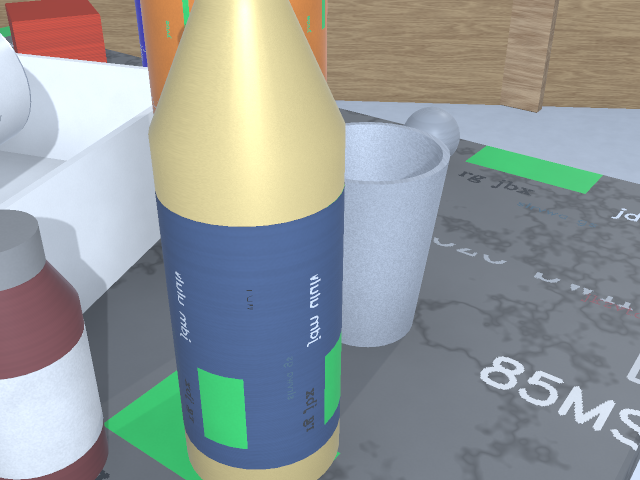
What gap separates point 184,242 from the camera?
21.7cm

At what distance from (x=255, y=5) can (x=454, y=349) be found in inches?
7.83

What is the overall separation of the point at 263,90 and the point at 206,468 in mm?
143

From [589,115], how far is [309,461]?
2.747 meters

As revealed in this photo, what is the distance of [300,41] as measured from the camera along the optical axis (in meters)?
0.205

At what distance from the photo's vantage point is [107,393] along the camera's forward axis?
311 mm

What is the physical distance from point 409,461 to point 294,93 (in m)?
0.153

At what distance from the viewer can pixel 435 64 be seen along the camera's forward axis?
2.790 meters

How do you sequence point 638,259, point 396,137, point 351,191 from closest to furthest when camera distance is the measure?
point 351,191
point 396,137
point 638,259

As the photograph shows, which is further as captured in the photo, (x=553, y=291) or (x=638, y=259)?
(x=638, y=259)

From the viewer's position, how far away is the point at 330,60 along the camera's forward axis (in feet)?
9.233

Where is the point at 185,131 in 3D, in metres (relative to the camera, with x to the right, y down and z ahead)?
(-0.037, -0.030, 0.201)

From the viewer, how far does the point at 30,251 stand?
227 millimetres

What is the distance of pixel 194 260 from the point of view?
8.57 inches

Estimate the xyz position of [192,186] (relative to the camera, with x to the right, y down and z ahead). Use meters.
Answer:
(-0.036, -0.015, 0.204)

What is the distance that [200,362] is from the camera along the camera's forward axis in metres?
0.238

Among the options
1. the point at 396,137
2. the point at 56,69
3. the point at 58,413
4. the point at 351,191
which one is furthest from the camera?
the point at 56,69

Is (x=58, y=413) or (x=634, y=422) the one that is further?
(x=634, y=422)

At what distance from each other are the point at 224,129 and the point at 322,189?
0.034 meters

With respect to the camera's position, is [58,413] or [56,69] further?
[56,69]

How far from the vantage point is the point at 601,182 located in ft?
1.610

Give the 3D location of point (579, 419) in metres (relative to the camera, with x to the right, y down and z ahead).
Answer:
(0.106, 0.073, 0.299)

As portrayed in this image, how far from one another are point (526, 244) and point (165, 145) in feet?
0.886
